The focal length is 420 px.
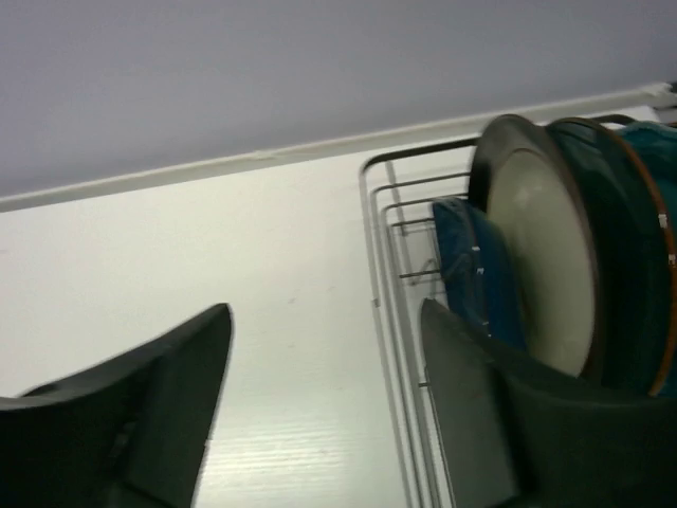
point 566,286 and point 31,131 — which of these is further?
point 31,131

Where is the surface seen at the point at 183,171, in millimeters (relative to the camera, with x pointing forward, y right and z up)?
(593, -224, 121)

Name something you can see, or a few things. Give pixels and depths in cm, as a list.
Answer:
- cream plate [540,265]: 29.9 cm

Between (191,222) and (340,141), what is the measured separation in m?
0.224

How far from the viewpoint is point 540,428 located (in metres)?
0.061

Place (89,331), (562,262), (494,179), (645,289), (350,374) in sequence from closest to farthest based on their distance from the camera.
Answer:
(645,289), (562,262), (494,179), (350,374), (89,331)

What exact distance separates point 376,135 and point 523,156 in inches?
12.07

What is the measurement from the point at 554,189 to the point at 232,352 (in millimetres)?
341

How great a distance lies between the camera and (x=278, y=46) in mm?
446

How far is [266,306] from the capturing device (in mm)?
461

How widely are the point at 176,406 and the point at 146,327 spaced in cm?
41.6

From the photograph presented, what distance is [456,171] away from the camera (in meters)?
0.509

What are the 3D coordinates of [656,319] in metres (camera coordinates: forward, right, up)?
(0.206, 0.158, -0.031)

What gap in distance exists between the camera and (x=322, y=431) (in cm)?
39.0

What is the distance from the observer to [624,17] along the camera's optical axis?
1.447 ft

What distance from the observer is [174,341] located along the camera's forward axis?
105mm

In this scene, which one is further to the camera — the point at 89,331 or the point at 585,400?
the point at 89,331

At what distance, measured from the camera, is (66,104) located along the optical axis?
0.491 metres
